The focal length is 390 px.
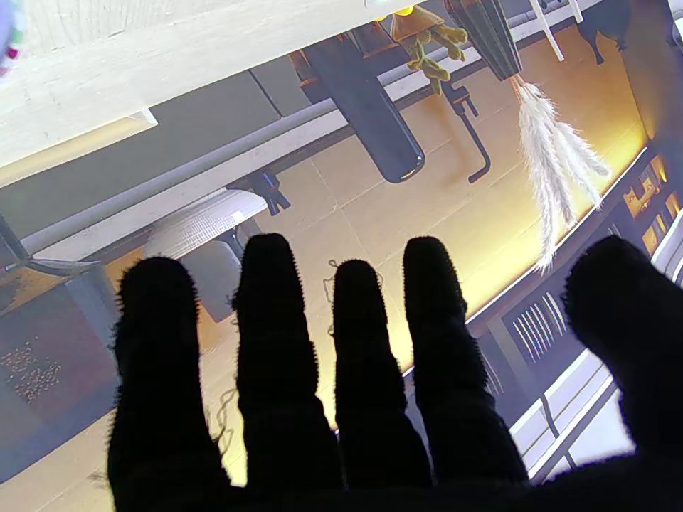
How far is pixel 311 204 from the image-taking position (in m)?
0.526

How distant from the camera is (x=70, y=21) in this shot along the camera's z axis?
242 millimetres

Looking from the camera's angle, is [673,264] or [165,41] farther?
[673,264]

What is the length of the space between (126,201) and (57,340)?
0.523ft

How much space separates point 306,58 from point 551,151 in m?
0.486

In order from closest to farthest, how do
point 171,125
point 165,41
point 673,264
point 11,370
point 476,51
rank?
point 165,41, point 11,370, point 171,125, point 476,51, point 673,264

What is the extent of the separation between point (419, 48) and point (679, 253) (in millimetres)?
827

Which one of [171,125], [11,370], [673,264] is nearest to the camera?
[11,370]

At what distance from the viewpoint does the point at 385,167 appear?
22.39 inches

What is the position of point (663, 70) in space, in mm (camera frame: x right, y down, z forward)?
(775, -447, 853)

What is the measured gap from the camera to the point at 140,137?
1.535 ft

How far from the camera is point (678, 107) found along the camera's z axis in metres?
0.875

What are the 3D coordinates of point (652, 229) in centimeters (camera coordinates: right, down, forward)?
(73.0, -6.2, 83.9)

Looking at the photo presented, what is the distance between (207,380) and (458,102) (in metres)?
0.562

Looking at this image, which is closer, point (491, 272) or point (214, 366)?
point (214, 366)

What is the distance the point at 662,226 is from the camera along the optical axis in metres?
0.860

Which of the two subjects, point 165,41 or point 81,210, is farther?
point 81,210

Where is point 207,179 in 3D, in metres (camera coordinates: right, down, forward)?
(-0.159, -0.092, 0.485)

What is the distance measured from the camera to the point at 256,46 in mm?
449

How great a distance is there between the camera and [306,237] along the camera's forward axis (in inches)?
20.50

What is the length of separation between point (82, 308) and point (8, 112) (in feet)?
0.661

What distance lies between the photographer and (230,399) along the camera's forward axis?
19.31 inches

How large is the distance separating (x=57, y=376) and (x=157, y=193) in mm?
215
